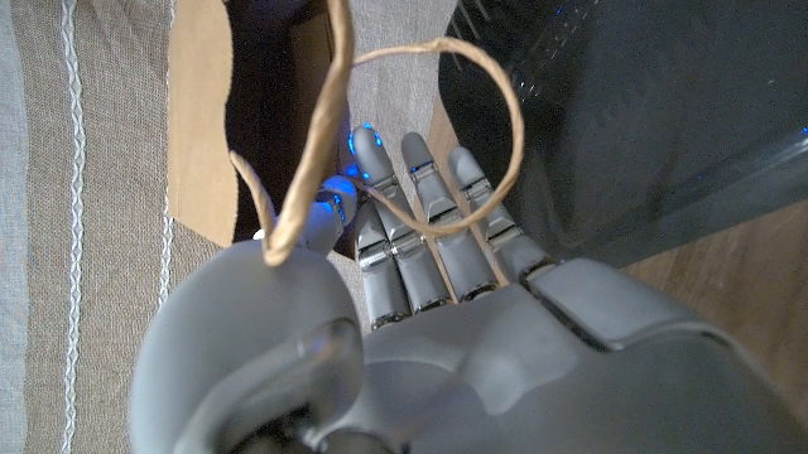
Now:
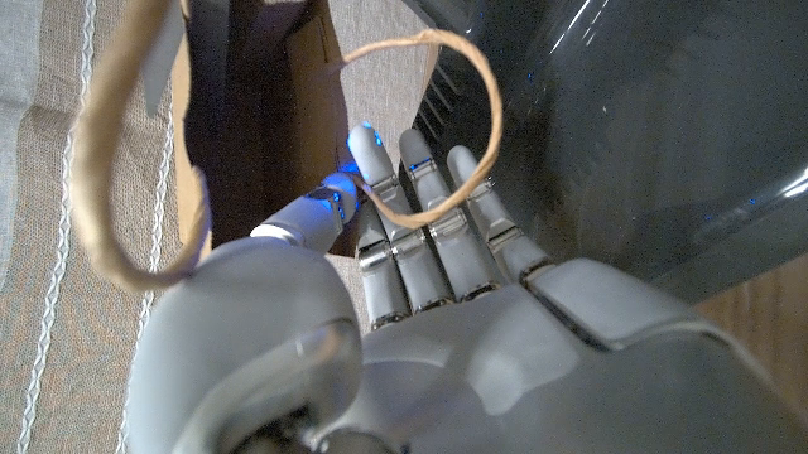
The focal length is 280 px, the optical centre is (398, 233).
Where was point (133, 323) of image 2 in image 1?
[158, 219]
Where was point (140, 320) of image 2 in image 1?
[165, 217]
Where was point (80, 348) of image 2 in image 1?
[112, 238]
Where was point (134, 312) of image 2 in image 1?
[158, 208]
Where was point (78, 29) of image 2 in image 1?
out of view
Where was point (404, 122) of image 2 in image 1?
[439, 15]
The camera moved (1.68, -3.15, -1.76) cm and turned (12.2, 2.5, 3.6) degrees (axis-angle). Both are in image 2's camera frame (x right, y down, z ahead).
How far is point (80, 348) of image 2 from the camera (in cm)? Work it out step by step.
In image 1: (112, 238)
Lens distortion: small, but non-square pixels can throw off triangulation
Estimated depth ≈ 39.3 cm
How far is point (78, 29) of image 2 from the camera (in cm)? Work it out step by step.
In image 1: out of view, so can't triangulate
Estimated depth ≈ 40.4 cm
